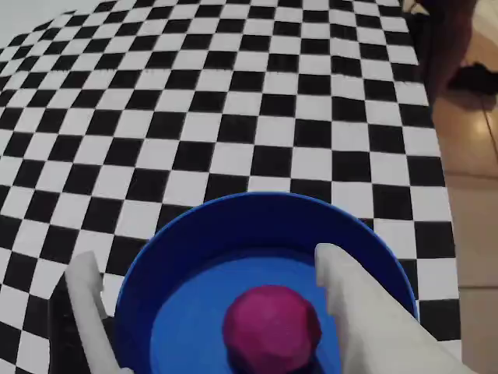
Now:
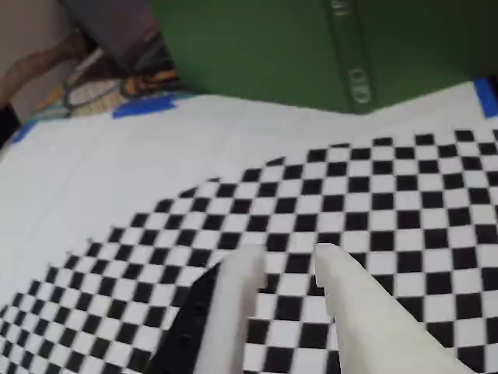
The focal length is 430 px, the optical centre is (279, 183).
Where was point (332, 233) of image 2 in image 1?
[170, 51]
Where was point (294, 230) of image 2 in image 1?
[132, 49]
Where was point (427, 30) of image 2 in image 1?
out of view
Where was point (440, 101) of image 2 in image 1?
out of view
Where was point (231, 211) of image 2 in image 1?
[76, 37]
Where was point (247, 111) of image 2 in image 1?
out of view
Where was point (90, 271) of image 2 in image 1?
out of view
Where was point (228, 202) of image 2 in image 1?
[76, 30]
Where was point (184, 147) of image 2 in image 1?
out of view
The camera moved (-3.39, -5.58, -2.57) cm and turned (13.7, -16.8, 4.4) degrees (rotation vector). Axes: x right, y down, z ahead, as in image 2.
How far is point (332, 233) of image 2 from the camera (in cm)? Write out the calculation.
Same point in image 1: (170, 51)
Lens distortion: too large to triangulate
Depth by eye ≈ 31.8 cm
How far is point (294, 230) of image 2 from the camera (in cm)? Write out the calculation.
Same point in image 1: (132, 49)
Lens distortion: too large to triangulate
Depth by eye ≈ 33.1 cm
